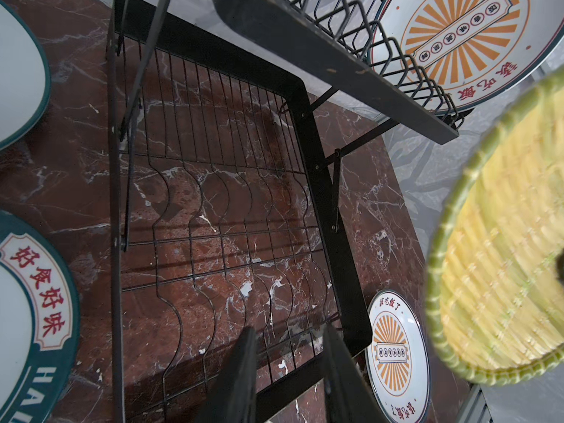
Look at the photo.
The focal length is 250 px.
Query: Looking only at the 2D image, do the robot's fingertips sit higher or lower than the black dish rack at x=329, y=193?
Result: Lower
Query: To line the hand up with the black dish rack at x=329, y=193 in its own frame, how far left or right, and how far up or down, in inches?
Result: 2.3 right and 3.3 down
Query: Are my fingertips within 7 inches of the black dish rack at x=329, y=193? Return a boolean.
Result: False
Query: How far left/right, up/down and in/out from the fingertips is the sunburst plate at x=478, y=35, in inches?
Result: 7.2 right, 4.4 up and 8.9 forward
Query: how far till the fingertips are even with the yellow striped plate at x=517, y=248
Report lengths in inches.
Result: 2.1
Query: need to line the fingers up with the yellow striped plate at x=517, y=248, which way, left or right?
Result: right
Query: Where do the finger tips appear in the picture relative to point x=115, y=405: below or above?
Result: Above
